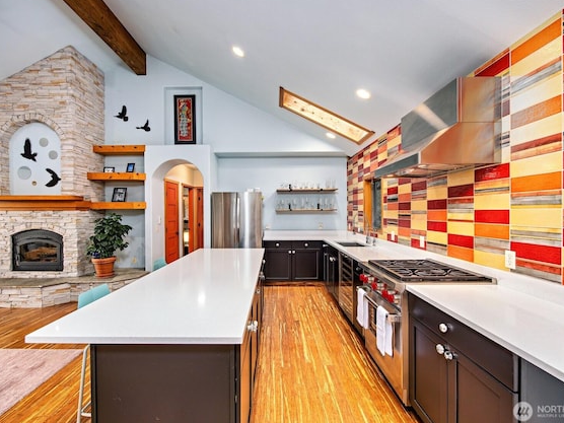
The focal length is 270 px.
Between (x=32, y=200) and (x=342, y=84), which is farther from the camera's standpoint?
(x=32, y=200)

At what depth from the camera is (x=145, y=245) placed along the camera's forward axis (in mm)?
4961

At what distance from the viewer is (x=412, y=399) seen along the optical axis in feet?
6.10

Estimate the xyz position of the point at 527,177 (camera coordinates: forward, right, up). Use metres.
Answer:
(1.62, 1.47, 0.21)

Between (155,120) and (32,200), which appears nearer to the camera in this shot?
(32,200)

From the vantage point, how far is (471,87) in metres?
1.80

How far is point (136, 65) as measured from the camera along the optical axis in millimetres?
4859

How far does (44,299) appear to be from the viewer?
161 inches

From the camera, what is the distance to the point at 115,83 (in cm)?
524

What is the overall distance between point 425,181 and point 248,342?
2286 millimetres

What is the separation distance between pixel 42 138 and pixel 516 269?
6345 millimetres

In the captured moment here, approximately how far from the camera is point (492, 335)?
1.11m

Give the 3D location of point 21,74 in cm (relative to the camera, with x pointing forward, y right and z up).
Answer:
(440, -423, 222)

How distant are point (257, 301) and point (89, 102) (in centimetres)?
488

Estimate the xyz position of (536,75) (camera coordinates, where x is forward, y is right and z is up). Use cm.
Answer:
(156, 146, 78)

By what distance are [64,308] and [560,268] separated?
546cm

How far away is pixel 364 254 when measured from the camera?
10.1 ft

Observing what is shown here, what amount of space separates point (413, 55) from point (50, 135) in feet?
17.9

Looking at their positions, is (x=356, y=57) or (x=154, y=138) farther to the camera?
(x=154, y=138)

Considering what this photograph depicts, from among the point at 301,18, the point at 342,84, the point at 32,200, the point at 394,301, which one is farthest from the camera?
the point at 32,200

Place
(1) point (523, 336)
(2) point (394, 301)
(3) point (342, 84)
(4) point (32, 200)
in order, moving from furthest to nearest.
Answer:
1. (4) point (32, 200)
2. (3) point (342, 84)
3. (2) point (394, 301)
4. (1) point (523, 336)

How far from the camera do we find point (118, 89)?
5.25 meters

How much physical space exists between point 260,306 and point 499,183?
2340 millimetres
